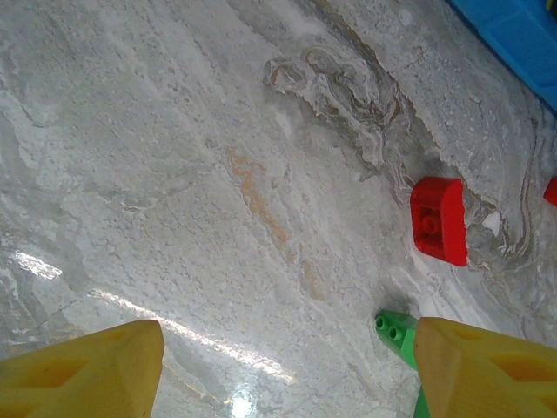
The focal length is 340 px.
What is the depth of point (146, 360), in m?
0.08
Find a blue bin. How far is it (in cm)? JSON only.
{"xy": [517, 28], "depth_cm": 20.9}
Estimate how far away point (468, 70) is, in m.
0.26
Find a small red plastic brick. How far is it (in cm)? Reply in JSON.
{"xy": [436, 199], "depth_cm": 23.3}
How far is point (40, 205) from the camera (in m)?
0.18
